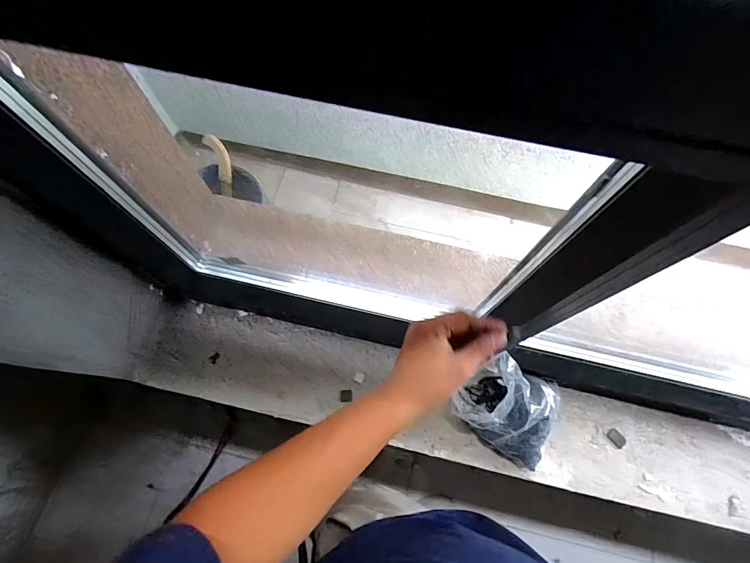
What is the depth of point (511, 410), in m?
0.682
